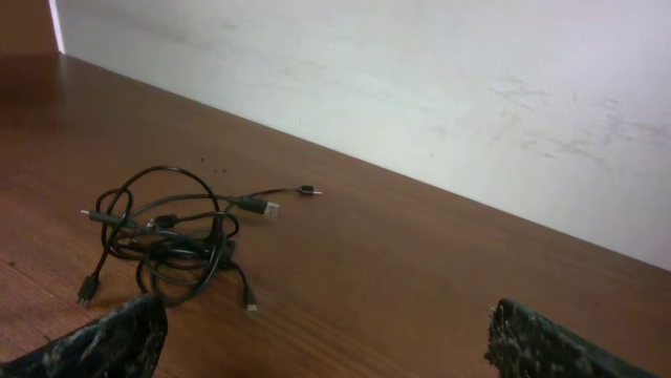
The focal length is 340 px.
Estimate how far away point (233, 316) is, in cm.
29.4
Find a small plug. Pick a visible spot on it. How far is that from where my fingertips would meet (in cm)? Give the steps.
Where the fingertips would meet: at (331, 313), depth ≈ 9.5 cm
Small plug: at (89, 287), depth ≈ 28.3 cm
Forward = object depth - fingertip depth = 28.3 - 9.5 = 18.8 cm
Right of the fingertips ≈ -20.4 cm
Down from the fingertips ≈ 4.8 cm
Total distance = √(forward² + right² + down²) = √(18.8² + (-20.4)² + 4.8²) = 28.2 cm
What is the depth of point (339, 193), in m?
0.52
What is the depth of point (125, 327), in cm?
7.6
